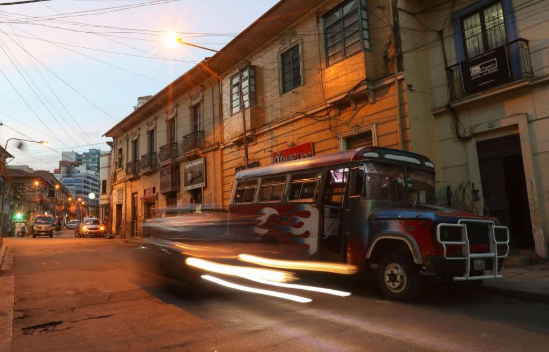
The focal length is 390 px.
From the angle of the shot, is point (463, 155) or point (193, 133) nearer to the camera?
point (463, 155)

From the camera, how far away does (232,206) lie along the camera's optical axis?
1059 centimetres

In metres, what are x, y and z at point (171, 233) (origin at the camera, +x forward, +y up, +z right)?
(8.41, -1.25, -2.25)

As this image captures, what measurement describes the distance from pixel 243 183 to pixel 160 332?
581 cm

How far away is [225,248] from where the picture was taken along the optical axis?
7430 mm

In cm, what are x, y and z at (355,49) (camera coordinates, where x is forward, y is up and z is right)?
(1291, 424, 270)

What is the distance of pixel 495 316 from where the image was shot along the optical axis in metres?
5.45

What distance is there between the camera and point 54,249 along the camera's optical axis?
1823 cm

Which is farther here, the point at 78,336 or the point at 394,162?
the point at 394,162

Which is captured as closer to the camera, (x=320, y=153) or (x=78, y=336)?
(x=78, y=336)

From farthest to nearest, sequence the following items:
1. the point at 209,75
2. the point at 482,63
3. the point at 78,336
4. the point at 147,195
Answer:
the point at 147,195 → the point at 209,75 → the point at 482,63 → the point at 78,336

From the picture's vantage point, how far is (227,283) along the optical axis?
25.4 ft

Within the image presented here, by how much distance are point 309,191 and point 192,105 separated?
55.6ft

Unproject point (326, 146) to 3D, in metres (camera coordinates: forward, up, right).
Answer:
(14.15, 1.07, 1.90)

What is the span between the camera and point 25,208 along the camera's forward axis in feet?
194

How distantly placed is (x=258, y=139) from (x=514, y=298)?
12.8 m

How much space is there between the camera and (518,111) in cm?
1008

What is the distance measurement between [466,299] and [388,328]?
2660 mm

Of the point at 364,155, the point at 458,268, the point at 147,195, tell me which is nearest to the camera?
the point at 458,268

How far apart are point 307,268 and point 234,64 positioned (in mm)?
14282

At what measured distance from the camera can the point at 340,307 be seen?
19.7 ft

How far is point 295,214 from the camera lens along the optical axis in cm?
830

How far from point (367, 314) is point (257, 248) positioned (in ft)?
10.2
